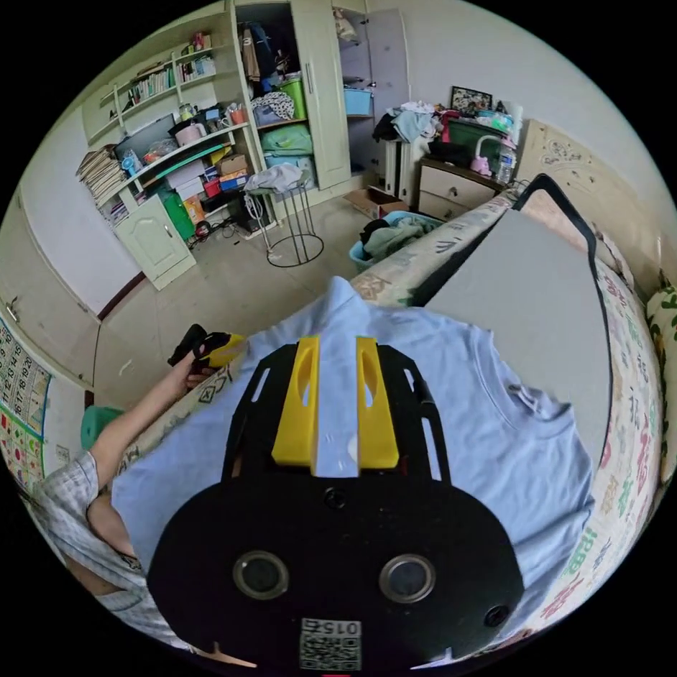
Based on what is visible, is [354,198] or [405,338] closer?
[405,338]

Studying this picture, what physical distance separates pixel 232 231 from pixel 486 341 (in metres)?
2.15

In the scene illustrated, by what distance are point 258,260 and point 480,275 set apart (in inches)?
53.31

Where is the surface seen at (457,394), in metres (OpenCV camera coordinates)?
(0.143, 0.067, 0.211)

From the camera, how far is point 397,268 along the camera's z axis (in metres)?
0.39

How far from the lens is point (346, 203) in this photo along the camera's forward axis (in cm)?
169.1

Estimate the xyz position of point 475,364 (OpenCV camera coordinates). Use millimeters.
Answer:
(181, 34, 229)

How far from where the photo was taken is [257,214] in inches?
43.74

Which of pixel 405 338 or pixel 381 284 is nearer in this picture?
pixel 405 338

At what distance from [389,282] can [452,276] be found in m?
0.12

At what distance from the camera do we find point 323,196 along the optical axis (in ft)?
5.65

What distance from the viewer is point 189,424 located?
0.20m

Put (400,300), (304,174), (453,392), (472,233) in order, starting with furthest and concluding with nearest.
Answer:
1. (304,174)
2. (472,233)
3. (400,300)
4. (453,392)

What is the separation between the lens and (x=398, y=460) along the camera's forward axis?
0.188 ft

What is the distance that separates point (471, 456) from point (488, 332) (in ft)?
0.58

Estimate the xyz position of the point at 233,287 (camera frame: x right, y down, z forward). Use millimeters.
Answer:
(-671, -326, 1166)

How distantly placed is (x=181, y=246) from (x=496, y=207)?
6.749 ft

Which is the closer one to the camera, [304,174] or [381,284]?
[381,284]

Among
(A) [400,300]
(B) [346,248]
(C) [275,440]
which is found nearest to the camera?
(C) [275,440]

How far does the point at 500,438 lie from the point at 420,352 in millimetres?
150

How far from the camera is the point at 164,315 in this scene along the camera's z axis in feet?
3.75

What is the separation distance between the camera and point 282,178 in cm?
73.9

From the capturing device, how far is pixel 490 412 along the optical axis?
194 mm
